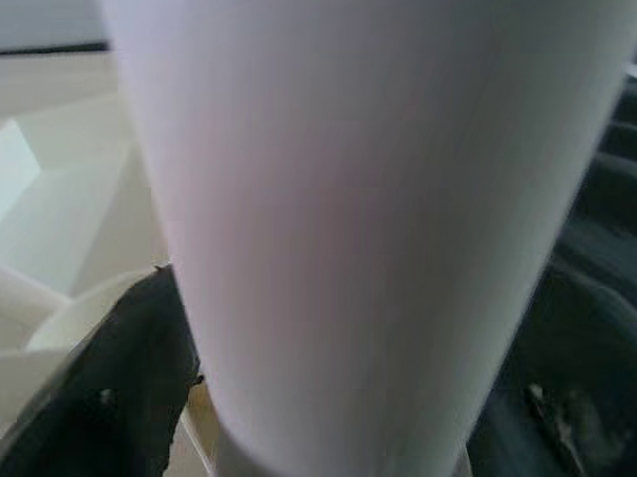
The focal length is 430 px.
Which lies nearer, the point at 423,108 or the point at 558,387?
the point at 423,108

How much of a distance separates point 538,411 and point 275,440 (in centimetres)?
4.4

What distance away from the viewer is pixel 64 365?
63 mm

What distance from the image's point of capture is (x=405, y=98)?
0.040m

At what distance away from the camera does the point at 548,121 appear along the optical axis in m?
0.052

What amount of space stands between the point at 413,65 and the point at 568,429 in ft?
0.202

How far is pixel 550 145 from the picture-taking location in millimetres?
60

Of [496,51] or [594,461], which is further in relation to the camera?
[594,461]

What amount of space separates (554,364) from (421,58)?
0.055 m

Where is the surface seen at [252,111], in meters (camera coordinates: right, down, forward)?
(-0.007, -0.013, 0.044)

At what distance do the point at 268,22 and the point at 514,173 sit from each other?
0.031 metres

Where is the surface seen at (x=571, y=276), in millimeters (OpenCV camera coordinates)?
(44, 7, 74)

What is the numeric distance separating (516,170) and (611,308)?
0.107 feet

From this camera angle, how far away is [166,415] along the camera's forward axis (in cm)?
6.9

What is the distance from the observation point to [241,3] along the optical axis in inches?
1.53

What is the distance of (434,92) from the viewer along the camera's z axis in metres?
0.040

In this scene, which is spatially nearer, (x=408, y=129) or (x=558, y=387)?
(x=408, y=129)

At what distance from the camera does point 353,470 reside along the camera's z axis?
0.062 m

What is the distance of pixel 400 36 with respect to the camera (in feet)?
0.123

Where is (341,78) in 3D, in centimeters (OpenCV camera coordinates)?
(0.2, -1.5, 4.0)

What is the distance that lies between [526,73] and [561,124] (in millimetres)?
26
